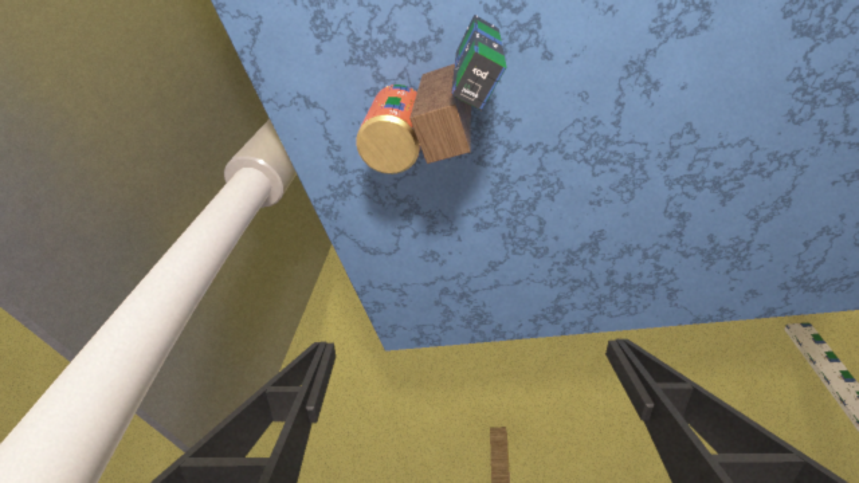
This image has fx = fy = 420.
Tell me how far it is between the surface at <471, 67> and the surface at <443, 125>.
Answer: 6.6 cm
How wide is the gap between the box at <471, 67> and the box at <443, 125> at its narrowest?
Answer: 1.0 cm
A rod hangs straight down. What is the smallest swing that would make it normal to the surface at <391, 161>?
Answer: 0 deg
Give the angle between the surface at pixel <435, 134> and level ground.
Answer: 0 deg
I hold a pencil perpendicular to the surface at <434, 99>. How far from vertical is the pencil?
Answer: 90 deg
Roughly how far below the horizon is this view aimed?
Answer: 51 deg
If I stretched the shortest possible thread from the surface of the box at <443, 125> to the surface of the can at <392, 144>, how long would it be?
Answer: 0.9 cm
